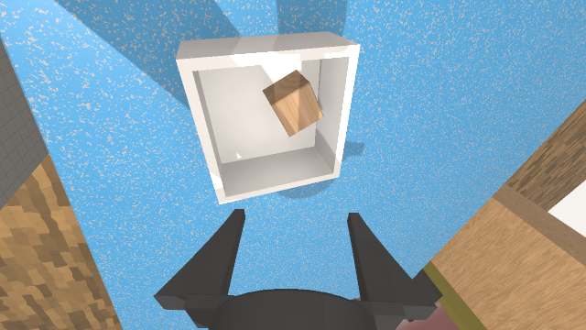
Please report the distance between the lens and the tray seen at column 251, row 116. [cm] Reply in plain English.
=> The distance between the lens and the tray seen at column 251, row 116 is 20.3 centimetres.
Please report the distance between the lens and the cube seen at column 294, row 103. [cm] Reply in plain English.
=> The distance between the lens and the cube seen at column 294, row 103 is 17.1 centimetres.
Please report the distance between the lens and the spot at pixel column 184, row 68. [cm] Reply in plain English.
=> The distance between the lens and the spot at pixel column 184, row 68 is 12.4 centimetres.
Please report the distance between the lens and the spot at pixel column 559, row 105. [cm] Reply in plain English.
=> The distance between the lens and the spot at pixel column 559, row 105 is 34.9 centimetres.
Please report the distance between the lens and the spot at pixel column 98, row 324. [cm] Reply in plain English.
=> The distance between the lens and the spot at pixel column 98, row 324 is 159.7 centimetres.
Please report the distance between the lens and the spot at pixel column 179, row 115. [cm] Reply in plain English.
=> The distance between the lens and the spot at pixel column 179, row 115 is 18.6 centimetres.
